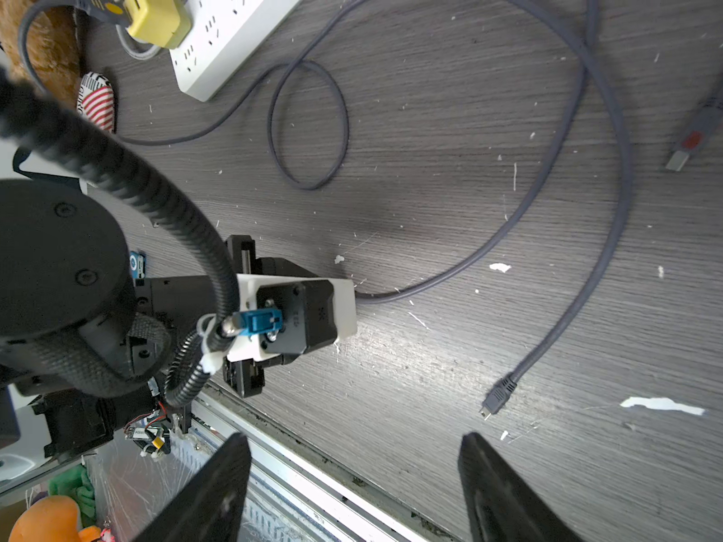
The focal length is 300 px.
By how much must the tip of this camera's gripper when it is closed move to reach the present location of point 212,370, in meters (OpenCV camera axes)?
(-0.058, -0.016, 0.022)

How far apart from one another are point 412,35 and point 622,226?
18.8 centimetres

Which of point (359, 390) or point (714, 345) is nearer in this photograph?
point (714, 345)

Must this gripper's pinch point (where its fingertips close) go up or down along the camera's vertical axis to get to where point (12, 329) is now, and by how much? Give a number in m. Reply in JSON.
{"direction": "up", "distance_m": 0.032}

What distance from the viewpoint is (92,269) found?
12.2 cm

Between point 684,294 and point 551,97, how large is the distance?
0.128 metres

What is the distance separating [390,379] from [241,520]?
205 millimetres

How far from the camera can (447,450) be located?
9.67 inches

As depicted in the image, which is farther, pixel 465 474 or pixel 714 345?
pixel 714 345

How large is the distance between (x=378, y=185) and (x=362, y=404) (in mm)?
187

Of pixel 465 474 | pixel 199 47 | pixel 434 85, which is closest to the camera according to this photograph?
pixel 465 474

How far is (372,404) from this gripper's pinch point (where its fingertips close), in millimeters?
196

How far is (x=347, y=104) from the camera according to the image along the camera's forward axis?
26.4 cm

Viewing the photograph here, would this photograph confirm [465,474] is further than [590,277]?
No

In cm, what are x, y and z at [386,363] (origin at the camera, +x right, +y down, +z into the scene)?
(2.2, 7.7, 26.8)

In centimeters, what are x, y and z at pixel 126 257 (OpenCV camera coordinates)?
(-10.1, -0.5, 13.0)

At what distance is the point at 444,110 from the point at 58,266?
0.764 ft

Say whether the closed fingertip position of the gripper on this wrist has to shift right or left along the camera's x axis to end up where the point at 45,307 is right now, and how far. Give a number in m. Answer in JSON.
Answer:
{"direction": "left", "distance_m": 0.116}

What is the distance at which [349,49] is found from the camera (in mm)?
258

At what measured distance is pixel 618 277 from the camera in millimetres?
180

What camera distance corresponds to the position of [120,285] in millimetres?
127

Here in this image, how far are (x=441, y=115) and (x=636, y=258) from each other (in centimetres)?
14.9

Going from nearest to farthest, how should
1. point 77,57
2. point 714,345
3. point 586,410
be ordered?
point 714,345 → point 586,410 → point 77,57

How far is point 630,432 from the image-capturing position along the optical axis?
0.183m

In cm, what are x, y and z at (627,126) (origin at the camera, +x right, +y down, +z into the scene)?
(14.9, -7.6, 17.2)

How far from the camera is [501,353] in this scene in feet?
0.713

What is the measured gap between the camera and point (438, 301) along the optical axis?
9.39 inches
